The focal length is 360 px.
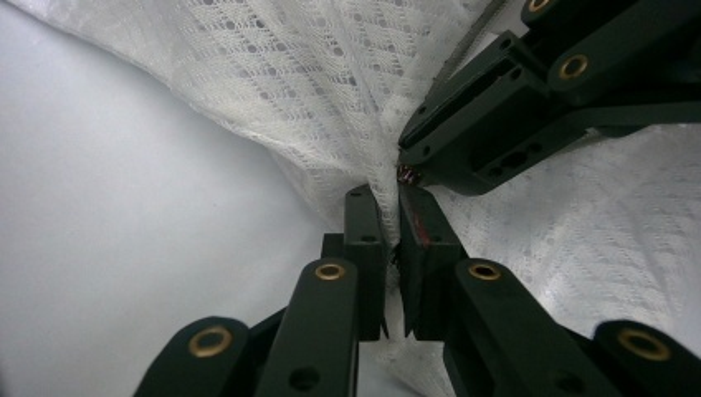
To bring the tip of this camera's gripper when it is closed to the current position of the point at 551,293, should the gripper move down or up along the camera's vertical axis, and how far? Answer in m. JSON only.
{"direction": "down", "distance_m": 0.027}

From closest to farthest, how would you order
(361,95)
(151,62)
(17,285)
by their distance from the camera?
(361,95), (17,285), (151,62)

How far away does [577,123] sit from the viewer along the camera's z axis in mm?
71

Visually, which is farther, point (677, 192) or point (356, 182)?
point (677, 192)

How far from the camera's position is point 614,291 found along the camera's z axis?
107 millimetres

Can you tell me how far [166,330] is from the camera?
0.104 m

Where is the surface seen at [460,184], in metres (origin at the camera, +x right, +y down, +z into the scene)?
(0.028, -0.004, 0.090)

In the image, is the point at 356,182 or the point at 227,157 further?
the point at 227,157

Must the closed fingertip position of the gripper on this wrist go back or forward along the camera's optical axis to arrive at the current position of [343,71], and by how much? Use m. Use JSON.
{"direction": "back", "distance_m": 0.023}

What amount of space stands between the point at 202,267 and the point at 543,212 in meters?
0.111

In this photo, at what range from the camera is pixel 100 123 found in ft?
0.444

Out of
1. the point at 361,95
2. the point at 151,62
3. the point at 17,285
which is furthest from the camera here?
the point at 151,62

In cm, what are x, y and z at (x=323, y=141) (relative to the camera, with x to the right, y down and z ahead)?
(-0.7, -1.5, 9.5)

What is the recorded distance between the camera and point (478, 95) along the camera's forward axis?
8.4cm

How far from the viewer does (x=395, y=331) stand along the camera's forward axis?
9.0 cm

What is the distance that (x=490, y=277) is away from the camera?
2.48 inches

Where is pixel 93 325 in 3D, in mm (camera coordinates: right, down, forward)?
(-75, 37, 104)

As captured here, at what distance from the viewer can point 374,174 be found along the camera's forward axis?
0.089 meters

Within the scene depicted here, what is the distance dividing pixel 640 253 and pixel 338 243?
0.099 metres

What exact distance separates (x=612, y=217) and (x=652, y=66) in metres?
0.074

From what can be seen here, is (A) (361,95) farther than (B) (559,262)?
No

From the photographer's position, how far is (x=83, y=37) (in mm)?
151

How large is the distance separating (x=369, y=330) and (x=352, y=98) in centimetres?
5.4

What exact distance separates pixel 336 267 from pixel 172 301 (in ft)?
0.222

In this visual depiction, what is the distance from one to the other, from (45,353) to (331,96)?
108mm

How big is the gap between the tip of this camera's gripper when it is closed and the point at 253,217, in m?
0.043

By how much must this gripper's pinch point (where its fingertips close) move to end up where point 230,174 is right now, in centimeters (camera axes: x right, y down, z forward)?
(-5.2, -1.0, 1.4)
